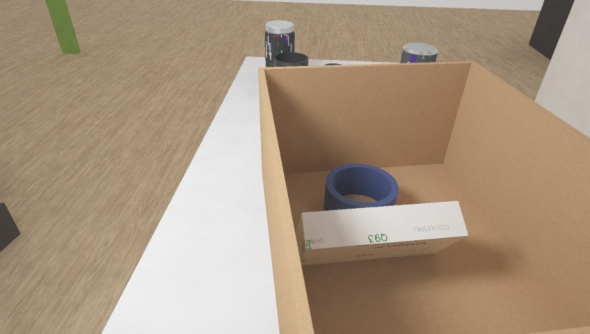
the spot at pixel (81, 149) or the spot at pixel (463, 303) in front	the spot at pixel (463, 303)
the box at (378, 232) camera depth	38.5 cm
the spot at pixel (321, 106) range from camera	53.9 cm
d(the spot at pixel (81, 149), the spot at pixel (463, 303))	185.9 cm
the spot at pixel (145, 311) camera depth	39.6 cm
